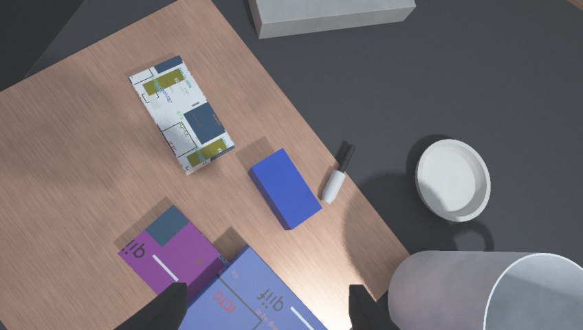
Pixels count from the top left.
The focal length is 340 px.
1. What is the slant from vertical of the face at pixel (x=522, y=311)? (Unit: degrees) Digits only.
2
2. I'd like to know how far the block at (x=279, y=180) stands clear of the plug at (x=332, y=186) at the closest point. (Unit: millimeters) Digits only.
10
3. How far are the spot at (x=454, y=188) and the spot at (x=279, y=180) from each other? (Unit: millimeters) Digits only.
183
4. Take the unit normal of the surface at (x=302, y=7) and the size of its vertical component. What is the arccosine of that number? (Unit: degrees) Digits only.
0
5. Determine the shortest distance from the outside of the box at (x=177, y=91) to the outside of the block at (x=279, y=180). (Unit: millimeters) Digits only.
24
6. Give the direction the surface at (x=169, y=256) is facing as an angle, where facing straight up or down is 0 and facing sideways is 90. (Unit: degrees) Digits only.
0
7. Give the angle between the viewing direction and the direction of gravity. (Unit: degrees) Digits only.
17
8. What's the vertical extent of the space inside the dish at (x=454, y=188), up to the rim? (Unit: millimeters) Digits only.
11
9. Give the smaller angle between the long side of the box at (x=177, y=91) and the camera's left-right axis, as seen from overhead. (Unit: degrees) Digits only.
57
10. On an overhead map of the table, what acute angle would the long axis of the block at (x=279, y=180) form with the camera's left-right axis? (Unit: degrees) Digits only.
56
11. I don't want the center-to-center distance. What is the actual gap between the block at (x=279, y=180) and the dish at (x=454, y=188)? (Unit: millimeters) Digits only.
102
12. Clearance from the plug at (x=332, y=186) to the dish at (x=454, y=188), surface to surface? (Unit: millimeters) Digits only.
62
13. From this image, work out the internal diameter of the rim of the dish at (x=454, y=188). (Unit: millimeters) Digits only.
71
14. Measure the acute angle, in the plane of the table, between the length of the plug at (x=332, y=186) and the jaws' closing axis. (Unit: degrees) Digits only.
63
